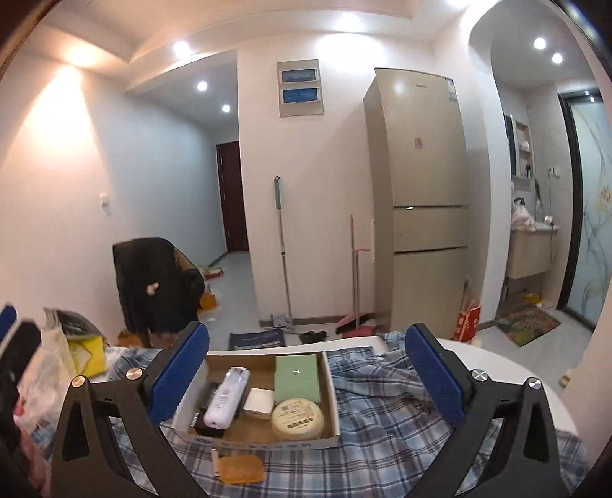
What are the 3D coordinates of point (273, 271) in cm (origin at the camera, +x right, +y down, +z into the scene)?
(-23.9, 12.1, 177.6)

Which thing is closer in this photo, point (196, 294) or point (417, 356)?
point (417, 356)

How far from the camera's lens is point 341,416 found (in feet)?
0.977

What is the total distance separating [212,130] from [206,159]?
727 mm

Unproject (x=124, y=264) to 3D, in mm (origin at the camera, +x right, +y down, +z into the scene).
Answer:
(-1147, 53, 1175)

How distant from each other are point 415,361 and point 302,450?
273mm

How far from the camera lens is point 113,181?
152.5 centimetres

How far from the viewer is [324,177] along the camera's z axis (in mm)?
1596

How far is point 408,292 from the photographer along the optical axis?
128.3cm

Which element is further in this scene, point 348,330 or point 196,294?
point 348,330

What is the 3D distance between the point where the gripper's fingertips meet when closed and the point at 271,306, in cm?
178.7

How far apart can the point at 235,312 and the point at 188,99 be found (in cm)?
264.4

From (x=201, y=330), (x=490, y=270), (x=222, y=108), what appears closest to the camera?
(x=201, y=330)

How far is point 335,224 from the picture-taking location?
1.670m

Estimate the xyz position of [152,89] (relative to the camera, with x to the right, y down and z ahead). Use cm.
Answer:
(-161.7, -175.5, 161.9)

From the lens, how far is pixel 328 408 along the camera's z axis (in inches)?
12.47

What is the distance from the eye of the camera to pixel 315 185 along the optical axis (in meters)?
1.613

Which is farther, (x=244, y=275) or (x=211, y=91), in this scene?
(x=244, y=275)

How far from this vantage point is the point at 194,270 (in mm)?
1423

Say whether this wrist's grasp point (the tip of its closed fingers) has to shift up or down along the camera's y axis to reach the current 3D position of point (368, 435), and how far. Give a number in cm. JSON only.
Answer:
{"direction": "down", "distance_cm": 22.0}

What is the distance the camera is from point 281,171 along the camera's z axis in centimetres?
159.8

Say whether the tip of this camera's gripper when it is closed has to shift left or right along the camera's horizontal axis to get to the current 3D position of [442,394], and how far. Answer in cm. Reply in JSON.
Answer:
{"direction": "right", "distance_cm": 4.9}

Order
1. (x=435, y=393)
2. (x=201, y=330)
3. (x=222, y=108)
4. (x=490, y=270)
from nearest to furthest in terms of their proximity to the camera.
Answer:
(x=435, y=393), (x=201, y=330), (x=490, y=270), (x=222, y=108)

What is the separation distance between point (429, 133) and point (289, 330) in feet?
5.498

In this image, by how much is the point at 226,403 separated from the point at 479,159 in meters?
1.829

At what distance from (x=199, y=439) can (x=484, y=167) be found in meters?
1.859

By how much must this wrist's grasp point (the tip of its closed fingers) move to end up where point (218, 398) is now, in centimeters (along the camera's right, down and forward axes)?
(-13.4, 18.2, 16.5)
